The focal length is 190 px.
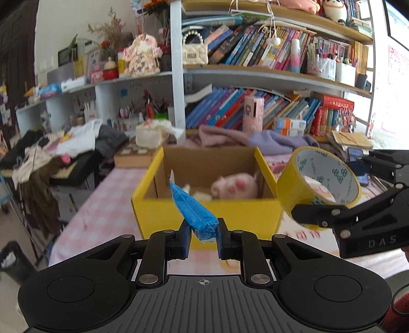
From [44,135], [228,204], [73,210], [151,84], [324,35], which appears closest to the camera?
[228,204]

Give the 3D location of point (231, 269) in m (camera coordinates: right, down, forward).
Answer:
(0.044, 0.158, 0.295)

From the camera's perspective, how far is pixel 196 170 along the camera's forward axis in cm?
48.2

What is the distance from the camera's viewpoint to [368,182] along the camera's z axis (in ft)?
1.684

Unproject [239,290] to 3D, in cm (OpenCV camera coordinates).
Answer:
(1.1, 3.7, 5.4)

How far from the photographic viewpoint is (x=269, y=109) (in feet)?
2.564

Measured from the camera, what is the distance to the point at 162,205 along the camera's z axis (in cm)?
27.7

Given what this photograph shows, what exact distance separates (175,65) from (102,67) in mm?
384

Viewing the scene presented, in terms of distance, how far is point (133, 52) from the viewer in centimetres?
59.0

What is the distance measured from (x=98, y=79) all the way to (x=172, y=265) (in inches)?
34.02

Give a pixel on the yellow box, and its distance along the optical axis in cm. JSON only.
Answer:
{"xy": [245, 216], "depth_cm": 28.3}

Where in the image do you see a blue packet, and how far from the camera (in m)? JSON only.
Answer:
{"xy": [192, 210], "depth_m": 0.136}

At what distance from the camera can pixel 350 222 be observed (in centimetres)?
10.3

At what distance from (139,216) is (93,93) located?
3.428 feet

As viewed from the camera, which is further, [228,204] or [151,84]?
[151,84]

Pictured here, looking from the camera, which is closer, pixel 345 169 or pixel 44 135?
pixel 345 169

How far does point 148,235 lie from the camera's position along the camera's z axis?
315mm

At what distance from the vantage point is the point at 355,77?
24.19 inches

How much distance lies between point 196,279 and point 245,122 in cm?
76.3
